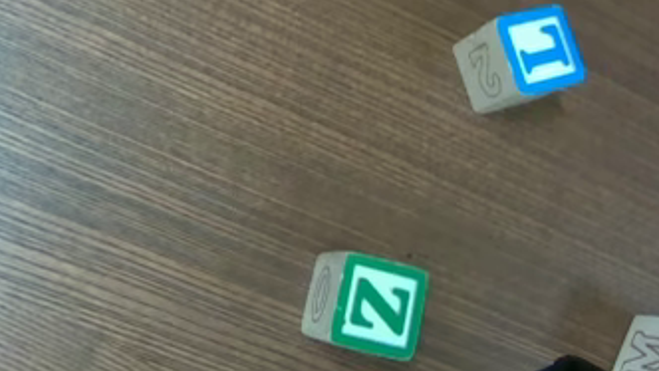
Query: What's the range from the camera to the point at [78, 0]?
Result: about 228 millimetres
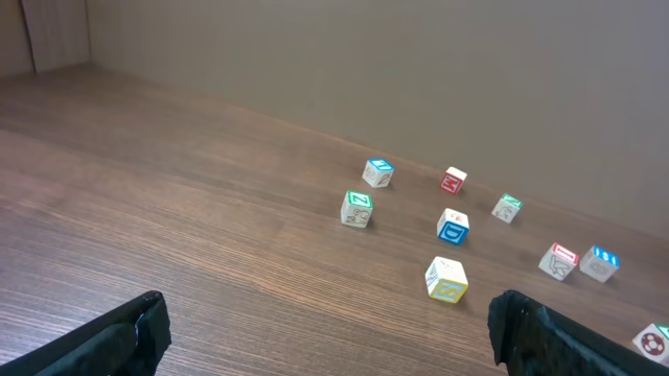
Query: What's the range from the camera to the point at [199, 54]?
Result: about 593 millimetres
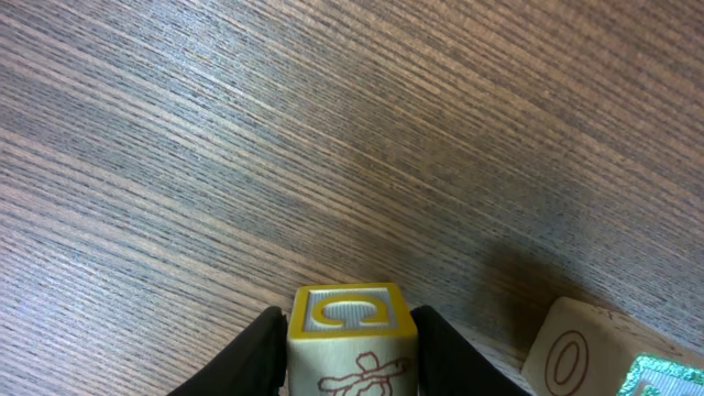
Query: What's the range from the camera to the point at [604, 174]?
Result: about 110 millimetres
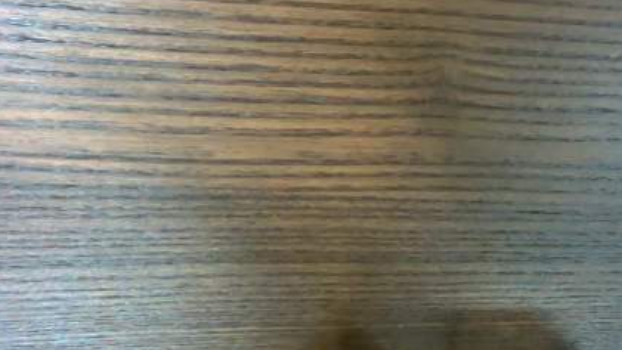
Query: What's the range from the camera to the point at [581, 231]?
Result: about 107 millimetres
